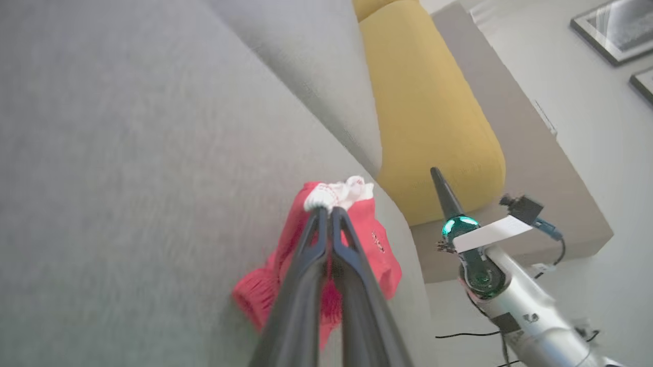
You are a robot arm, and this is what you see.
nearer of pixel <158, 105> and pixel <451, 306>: pixel <158, 105>
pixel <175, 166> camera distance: 15.7 cm
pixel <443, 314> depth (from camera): 99.9 cm
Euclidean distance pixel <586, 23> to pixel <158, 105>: 203.2 cm
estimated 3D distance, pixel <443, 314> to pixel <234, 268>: 110.4 cm
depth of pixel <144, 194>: 13.6 cm
